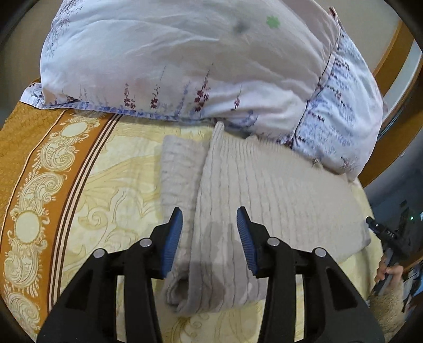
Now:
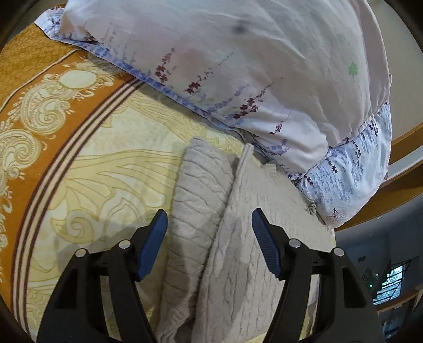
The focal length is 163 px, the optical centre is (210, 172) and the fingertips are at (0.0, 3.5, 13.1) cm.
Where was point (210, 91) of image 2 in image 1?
[166, 100]
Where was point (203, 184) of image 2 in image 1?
[177, 166]
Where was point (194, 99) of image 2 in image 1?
[160, 110]
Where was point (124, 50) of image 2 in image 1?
[97, 99]
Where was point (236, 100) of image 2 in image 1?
[187, 97]
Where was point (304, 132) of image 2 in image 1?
[264, 97]
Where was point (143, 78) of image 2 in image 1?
[120, 111]
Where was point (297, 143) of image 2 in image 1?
[262, 108]
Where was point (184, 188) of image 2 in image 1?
[165, 173]
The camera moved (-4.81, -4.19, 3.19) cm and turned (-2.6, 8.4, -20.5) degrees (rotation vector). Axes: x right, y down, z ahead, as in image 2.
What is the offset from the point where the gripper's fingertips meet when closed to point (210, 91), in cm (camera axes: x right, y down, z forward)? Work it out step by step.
In image 1: (166, 100)
Lens distortion: small
Corrected for the turn = (166, 100) rotated by (2.6, -8.4, 20.5) degrees = (170, 72)
Shift in x = 170 − 210 = -40 px
Pixels from centre = 170 − 210 = -40 px
Depth = (focal length × move right − pixels from centre × move ahead) / shift = (163 × (-4.81) − (-40) × 3.19) / (-40) = (-784.03 − (-127.6)) / (-40) = -656.43 / (-40) = 16.4 cm
Right of the camera ≈ 0.0 cm
Down from the camera ≈ -8.8 cm
Offset = (right, down, depth) − fingertips = (0.0, -8.8, 16.4) − (0.0, 3.5, 13.1) = (0.0, -12.3, 3.3) cm
Is that point where the fingertips would close? no
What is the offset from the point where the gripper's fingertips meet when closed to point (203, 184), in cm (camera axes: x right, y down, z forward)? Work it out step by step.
In image 1: (177, 166)
Lens distortion: small
Corrected for the turn = (177, 166) rotated by (2.6, -8.4, 20.5) degrees = (157, 142)
Shift in x = 157 − 203 = -46 px
Pixels from centre = 157 − 210 = -53 px
Depth = (focal length × move right − pixels from centre × move ahead) / shift = (163 × (-4.81) − (-53) × 3.19) / (-46) = (-784.03 − (-169.07)) / (-46) = -614.96 / (-46) = 13.4 cm
Right of the camera = (x − centre x) × depth / focal length = (203 − 210) × 13.4 / 163 = -0.6 cm
Down from the camera = (y − centre y) × depth / focal length = (184 − 172) × 13.4 / 163 = 1.0 cm
Offset = (right, down, depth) − fingertips = (-0.6, 1.0, 13.4) − (0.0, 3.5, 13.1) = (-0.6, -2.5, 0.3) cm
Is that point where the fingertips would close? no
